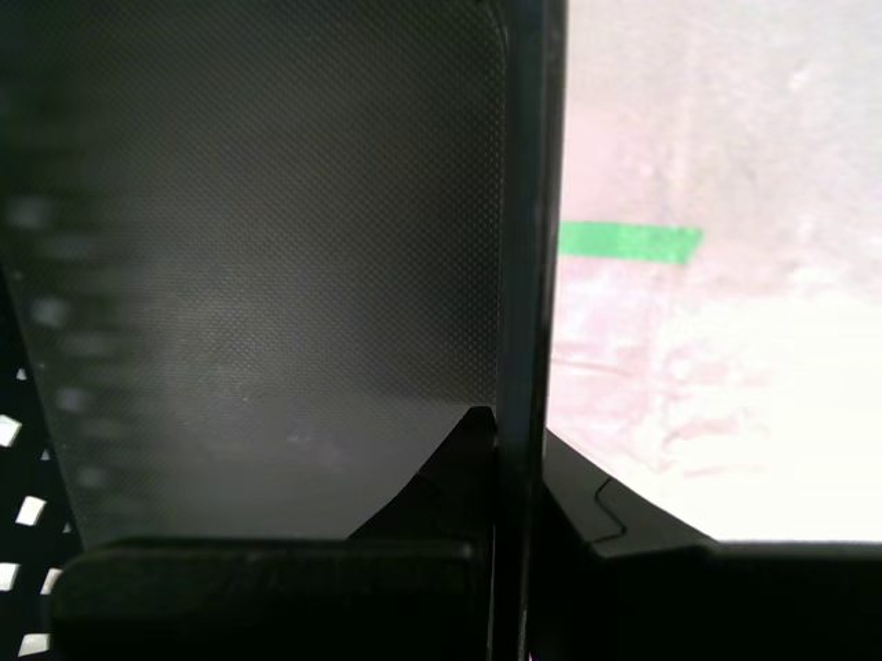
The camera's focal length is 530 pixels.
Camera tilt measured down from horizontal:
73°
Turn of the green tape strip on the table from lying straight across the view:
4°
